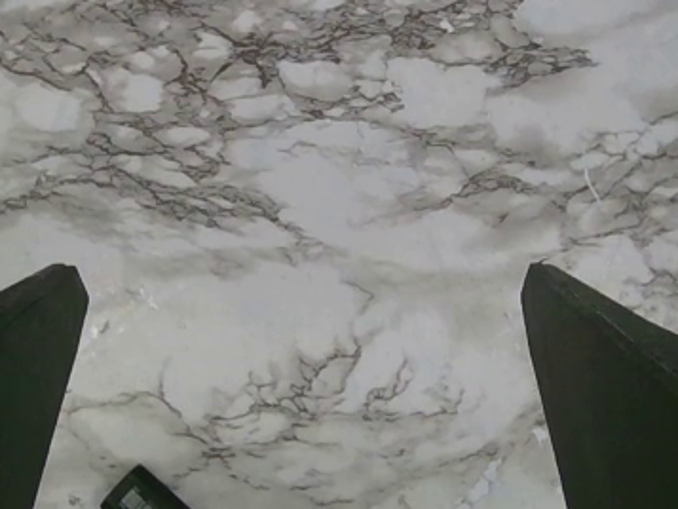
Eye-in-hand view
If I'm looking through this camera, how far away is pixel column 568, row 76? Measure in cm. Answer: 42.0
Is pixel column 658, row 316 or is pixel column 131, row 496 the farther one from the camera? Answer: pixel column 658, row 316
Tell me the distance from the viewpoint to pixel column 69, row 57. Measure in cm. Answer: 36.8
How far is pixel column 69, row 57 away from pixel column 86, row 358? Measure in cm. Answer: 15.0
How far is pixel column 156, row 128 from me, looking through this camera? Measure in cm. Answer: 37.0
